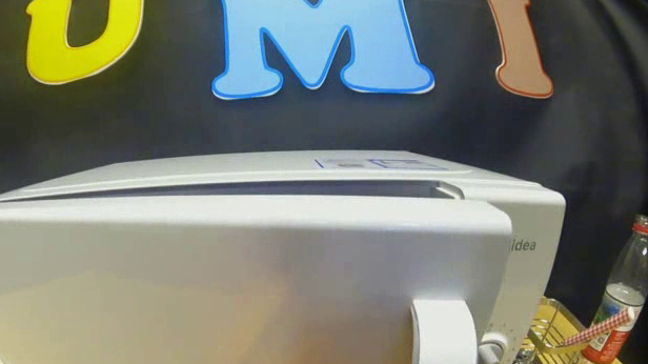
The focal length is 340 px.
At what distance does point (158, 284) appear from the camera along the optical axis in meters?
0.111

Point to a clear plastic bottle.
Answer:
(618, 299)

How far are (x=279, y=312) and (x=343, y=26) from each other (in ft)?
1.730

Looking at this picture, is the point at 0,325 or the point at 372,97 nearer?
the point at 0,325

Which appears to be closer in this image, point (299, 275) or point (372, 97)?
point (299, 275)

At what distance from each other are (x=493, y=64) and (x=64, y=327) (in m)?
0.660

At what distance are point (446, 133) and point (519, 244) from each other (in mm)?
410

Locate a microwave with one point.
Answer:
[510, 226]

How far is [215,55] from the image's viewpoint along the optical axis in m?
0.511

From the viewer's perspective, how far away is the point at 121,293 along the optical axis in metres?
0.114

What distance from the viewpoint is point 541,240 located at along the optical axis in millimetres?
154

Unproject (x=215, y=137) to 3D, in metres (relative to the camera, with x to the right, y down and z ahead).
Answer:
(-0.166, -0.084, 0.528)

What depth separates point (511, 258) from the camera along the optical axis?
6.04 inches

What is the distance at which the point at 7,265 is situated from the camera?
120mm

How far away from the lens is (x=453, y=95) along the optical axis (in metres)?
0.521

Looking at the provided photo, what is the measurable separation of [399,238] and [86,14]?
0.711 meters

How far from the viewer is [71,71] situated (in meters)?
0.482

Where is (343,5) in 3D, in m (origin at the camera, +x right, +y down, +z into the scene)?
(0.051, -0.336, 0.500)

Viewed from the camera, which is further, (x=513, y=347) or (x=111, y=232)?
(x=513, y=347)
